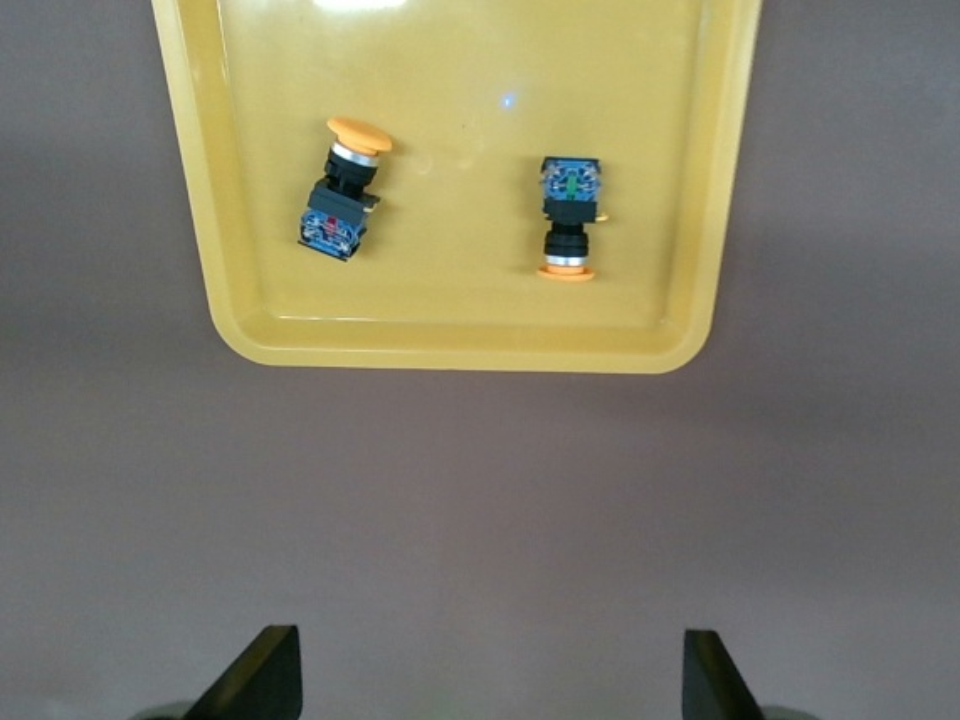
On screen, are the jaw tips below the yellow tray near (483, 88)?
Yes.
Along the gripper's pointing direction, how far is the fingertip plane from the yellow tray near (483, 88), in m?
Close to 0.265 metres.
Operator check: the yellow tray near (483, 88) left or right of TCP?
Left, judging by the image.
